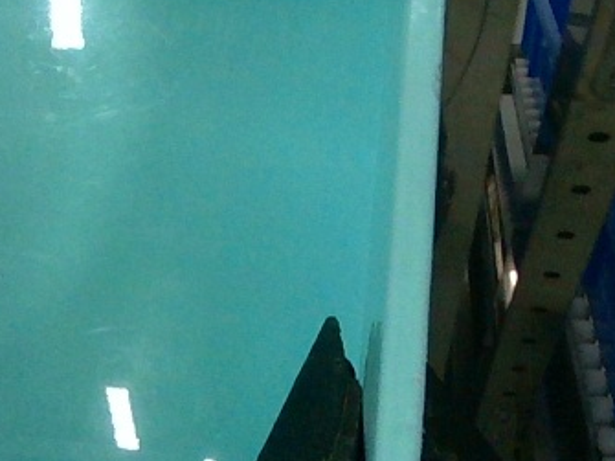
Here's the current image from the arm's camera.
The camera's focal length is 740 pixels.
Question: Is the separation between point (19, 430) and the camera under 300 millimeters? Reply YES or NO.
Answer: YES

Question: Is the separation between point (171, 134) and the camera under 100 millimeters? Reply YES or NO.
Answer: NO

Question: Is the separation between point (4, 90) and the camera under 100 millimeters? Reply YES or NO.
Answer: NO

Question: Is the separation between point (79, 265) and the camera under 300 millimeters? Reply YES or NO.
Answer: YES

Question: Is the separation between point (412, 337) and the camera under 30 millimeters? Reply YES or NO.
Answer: NO

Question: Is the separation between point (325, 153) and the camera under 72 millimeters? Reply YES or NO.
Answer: NO

